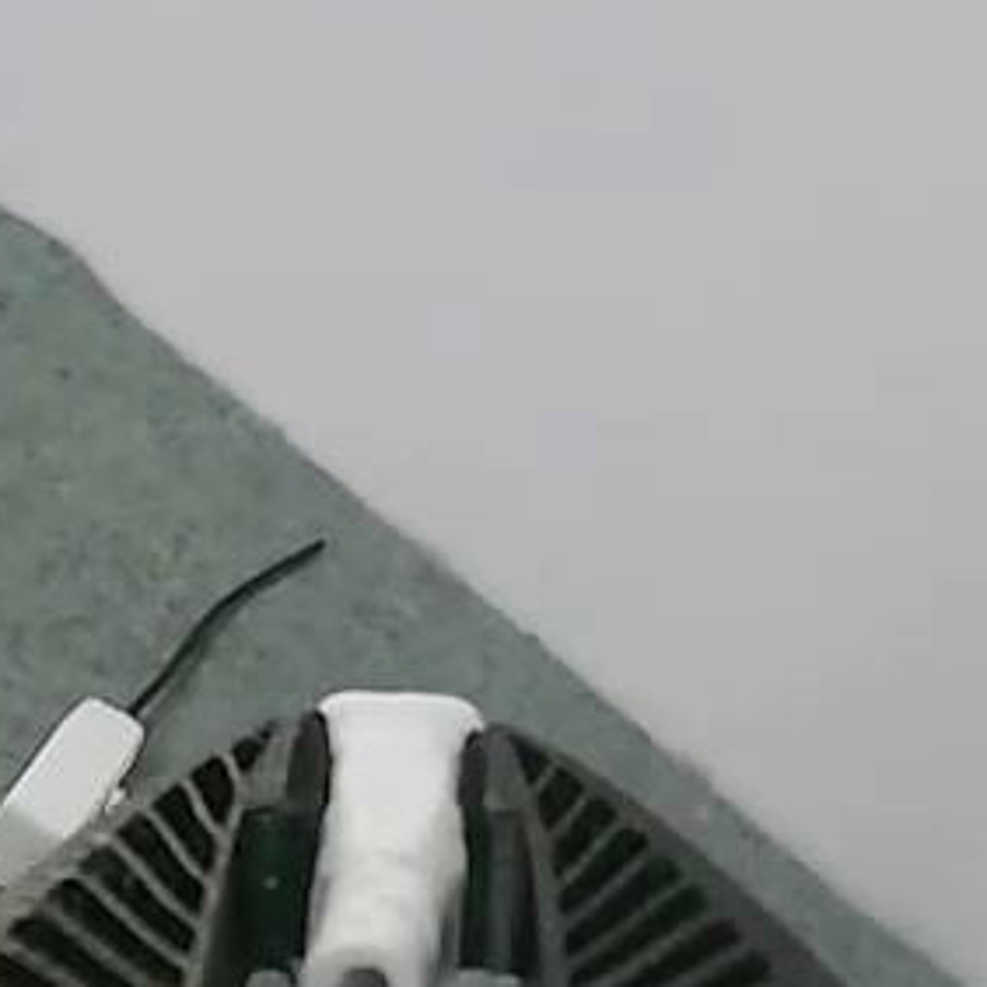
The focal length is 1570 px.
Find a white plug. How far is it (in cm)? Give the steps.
Location: (393, 852)
Endpoints: (315, 879), (458, 888)
Span in pixels = sqrt((458 - 315)^2 + (888 - 879)^2) = 143 px
Physical span ≈ 1.1 cm
Distance from the camera = focal length * physical span / span in pixels = 1570 * 1.1 / 143 = 12.1 cm
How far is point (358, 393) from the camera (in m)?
0.566
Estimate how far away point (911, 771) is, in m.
0.529
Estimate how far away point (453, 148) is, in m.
0.518
